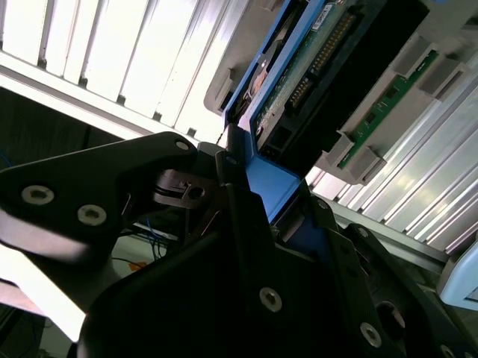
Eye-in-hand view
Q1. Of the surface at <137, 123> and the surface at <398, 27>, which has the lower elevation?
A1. The surface at <137, 123>.

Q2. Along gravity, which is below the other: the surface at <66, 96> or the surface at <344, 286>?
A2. The surface at <66, 96>.

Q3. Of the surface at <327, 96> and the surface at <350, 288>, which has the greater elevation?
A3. The surface at <350, 288>.

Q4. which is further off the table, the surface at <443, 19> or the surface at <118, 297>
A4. The surface at <118, 297>.

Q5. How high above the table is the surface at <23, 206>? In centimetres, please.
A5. ~25.4 cm.

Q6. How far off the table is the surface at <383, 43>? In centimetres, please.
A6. ~19.8 cm.

